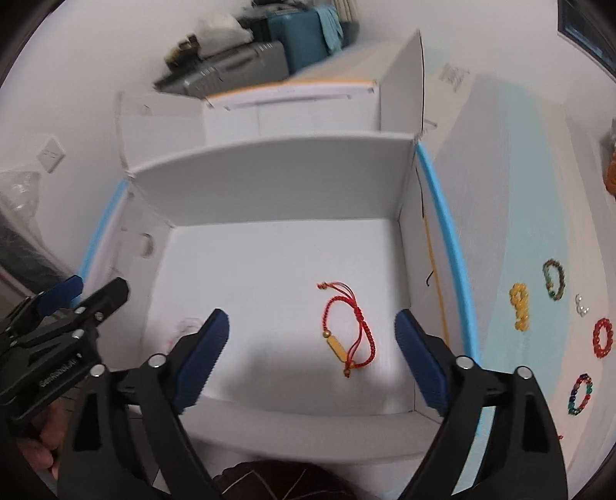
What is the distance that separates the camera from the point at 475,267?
240 millimetres

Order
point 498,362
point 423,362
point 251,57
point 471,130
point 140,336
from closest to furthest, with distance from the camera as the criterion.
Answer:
point 423,362 → point 498,362 → point 140,336 → point 471,130 → point 251,57

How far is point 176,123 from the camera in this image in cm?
30.8

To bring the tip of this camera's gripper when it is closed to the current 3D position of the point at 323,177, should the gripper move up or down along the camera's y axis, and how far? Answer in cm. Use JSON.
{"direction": "up", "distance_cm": 11.2}

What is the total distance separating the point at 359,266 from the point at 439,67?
93.9 centimetres

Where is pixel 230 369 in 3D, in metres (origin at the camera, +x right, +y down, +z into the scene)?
(-0.089, 0.125, 0.215)

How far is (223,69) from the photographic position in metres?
0.529

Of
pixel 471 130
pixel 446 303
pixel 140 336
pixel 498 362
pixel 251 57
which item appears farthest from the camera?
pixel 251 57

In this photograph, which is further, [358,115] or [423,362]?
[358,115]

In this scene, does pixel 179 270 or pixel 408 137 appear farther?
pixel 179 270

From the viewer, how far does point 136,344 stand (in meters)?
0.226

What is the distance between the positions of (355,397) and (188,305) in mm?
216

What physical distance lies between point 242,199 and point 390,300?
0.662ft

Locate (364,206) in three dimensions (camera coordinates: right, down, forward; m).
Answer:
(0.057, -0.052, 0.268)

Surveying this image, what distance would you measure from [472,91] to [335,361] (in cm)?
89.6

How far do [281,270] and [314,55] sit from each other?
3.204 ft

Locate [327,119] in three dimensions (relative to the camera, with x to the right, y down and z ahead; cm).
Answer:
(2.3, -23.9, 38.2)

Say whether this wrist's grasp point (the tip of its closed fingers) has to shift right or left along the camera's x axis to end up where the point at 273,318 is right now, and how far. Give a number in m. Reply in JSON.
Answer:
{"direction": "left", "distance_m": 0.045}

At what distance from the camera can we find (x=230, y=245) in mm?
292

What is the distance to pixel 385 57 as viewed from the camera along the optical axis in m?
0.677

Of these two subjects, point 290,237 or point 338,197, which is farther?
point 290,237

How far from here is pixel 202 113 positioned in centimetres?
38.2

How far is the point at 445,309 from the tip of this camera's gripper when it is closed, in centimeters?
8.5

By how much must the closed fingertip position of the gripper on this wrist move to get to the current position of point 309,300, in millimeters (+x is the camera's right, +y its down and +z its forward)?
(-7, 15, 116)

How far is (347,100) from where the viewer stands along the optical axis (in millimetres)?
364

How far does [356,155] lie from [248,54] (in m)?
0.727

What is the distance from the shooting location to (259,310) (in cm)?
24.5
